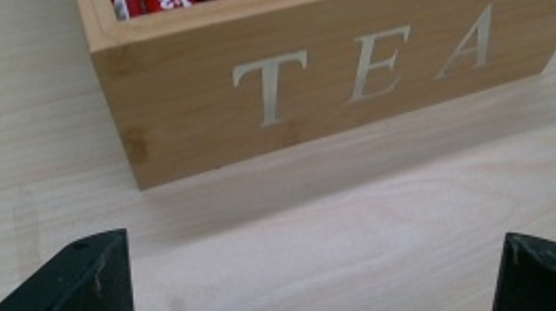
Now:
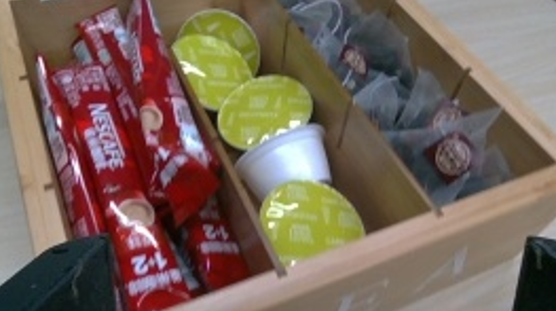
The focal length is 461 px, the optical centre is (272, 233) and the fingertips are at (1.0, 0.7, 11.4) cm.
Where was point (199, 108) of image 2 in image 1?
out of view
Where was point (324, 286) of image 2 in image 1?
out of view
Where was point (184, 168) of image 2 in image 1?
out of view
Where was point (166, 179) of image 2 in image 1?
out of view
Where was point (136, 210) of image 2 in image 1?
out of view
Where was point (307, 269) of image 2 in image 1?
out of view
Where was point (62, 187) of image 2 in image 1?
out of view
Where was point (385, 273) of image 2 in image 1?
[407, 13]
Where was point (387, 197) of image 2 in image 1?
out of view
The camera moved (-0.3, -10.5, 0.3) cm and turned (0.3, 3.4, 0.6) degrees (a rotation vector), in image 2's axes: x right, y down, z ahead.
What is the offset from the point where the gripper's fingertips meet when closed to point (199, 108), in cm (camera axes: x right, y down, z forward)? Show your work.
Same point in image 1: out of view, so can't triangulate
Depth: about 20.7 cm
Right of the camera = (x - centre x) * depth / focal length = (199 - 272) * 20.7 / 461 = -3.3 cm
Down from the camera = (y - centre y) * depth / focal length = (108 - 233) * 20.7 / 461 = -5.6 cm
Offset = (right, down, depth) - fingertips = (-3.3, -5.6, 20.7) - (1.0, 0.7, 11.4) = (-4.3, -6.3, 9.3) cm
Would closing now pinch that exact spot? no
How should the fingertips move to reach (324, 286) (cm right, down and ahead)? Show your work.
Same point in image 1: out of view, so can't triangulate
Depth: about 16.7 cm
Right of the camera = (x - centre x) * depth / focal length = (324 - 272) * 16.7 / 461 = 1.9 cm
Down from the camera = (y - centre y) * depth / focal length = (286 - 233) * 16.7 / 461 = 1.9 cm
Offset = (right, down, depth) - fingertips = (1.9, 1.9, 16.7) - (1.0, 0.7, 11.4) = (0.9, 1.2, 5.3) cm
Would closing now pinch that exact spot? no
